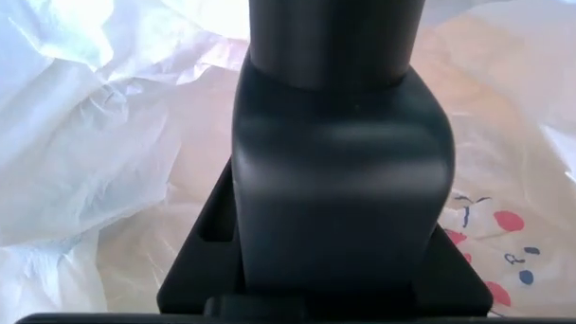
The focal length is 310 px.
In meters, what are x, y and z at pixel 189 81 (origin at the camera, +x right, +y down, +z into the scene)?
(-0.060, -0.049, 0.187)

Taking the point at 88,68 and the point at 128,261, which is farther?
the point at 128,261

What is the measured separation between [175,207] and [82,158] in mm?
68

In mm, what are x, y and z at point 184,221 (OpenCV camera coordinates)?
(-68, 39, 203)

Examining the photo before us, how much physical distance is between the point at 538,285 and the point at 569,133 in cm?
8.2

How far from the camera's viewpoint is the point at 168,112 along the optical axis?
18.8cm

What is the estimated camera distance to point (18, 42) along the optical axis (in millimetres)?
121

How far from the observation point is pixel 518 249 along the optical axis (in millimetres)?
187

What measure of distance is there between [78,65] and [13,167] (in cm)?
5.0

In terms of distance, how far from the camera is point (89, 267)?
0.15 m

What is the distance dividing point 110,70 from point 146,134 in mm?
42

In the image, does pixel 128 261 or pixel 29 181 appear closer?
pixel 29 181

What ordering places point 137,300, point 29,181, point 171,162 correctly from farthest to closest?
point 171,162 → point 137,300 → point 29,181

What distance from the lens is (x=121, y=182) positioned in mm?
174

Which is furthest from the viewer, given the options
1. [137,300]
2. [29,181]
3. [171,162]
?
[171,162]

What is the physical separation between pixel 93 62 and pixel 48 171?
53mm

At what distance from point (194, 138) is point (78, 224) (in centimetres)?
8.5

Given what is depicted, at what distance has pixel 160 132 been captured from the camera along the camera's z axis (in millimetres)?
189

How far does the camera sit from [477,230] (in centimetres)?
20.0

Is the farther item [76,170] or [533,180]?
[533,180]

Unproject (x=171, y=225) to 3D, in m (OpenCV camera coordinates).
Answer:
(-0.074, 0.040, 0.199)

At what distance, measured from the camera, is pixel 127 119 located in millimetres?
168

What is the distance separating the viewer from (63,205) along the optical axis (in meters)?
0.14
